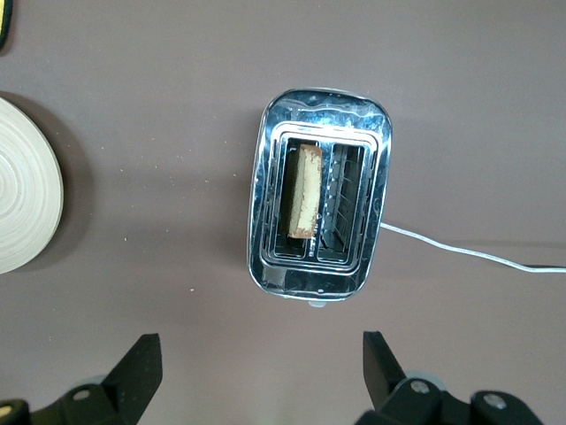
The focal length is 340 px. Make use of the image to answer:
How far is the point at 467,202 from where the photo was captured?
1.889 feet

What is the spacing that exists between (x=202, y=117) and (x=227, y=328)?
37.1cm

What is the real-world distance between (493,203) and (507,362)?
308mm

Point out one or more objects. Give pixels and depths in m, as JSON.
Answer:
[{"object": "toaster", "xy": [340, 208], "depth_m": 0.460}]

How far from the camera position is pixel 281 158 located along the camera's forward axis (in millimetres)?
385

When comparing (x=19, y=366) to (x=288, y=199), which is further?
(x=19, y=366)

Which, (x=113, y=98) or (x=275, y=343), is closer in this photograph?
(x=113, y=98)

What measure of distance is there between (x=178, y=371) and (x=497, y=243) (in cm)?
61.9

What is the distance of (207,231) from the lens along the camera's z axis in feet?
1.91

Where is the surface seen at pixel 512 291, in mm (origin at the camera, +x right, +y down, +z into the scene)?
(407, 139, 607)

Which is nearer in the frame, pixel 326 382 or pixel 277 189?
pixel 277 189

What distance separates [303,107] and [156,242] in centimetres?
36.2

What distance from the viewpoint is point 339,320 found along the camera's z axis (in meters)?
0.62

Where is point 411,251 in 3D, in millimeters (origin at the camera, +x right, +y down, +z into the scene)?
(219, 64, 591)

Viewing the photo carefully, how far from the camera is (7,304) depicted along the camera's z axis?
0.61m

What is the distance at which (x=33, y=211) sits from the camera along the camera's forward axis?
558mm

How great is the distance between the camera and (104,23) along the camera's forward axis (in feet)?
1.71

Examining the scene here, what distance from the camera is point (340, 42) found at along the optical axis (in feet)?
1.73
